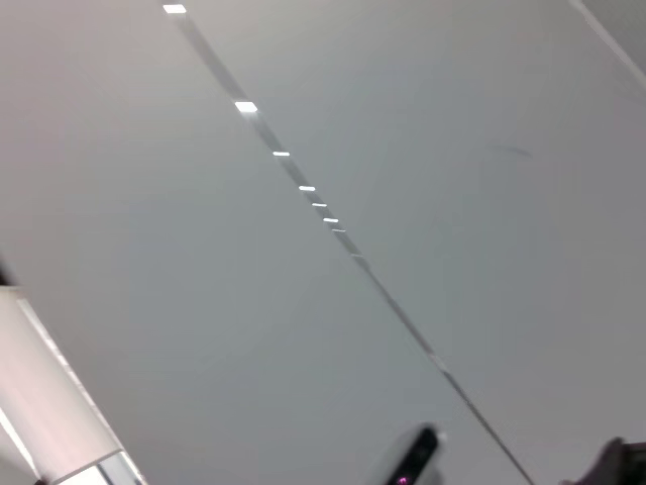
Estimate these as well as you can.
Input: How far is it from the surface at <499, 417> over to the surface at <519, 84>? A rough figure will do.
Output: 16 inches
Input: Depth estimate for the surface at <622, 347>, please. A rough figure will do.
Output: 29 inches
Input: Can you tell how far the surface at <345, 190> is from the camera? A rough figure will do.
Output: 31 inches
